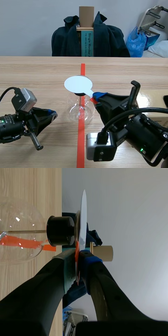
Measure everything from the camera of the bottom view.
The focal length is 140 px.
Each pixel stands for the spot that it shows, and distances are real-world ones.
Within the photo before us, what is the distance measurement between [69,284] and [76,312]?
2159 millimetres

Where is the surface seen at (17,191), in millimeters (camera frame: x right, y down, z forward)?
(-139, -127, 292)

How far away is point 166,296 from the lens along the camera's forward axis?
1576mm

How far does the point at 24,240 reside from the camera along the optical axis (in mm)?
171

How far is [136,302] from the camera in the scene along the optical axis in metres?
1.763

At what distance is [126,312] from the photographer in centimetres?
5.7

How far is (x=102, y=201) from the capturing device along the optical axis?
0.997m

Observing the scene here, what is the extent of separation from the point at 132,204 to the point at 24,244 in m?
0.970

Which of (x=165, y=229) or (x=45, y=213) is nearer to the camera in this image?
(x=45, y=213)

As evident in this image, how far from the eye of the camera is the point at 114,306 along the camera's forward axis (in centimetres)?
6.0

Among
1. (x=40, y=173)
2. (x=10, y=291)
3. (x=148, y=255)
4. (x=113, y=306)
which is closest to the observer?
(x=113, y=306)

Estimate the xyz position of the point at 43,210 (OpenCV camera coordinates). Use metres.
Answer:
(-0.117, -0.121, 0.405)

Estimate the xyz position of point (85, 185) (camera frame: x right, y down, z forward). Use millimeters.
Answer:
(9, -467, 951)

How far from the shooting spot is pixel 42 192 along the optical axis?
39.6cm

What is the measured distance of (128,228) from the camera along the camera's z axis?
1.090m

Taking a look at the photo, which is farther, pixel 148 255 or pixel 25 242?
pixel 148 255

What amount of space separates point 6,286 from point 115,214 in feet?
3.084

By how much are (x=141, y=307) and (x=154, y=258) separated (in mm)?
949

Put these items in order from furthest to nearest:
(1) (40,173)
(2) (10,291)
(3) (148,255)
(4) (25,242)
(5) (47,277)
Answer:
(3) (148,255)
(1) (40,173)
(2) (10,291)
(4) (25,242)
(5) (47,277)

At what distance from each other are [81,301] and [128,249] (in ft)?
3.611

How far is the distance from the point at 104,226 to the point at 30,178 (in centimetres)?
82.7

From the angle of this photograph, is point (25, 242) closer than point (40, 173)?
Yes

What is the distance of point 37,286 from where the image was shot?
7.3cm
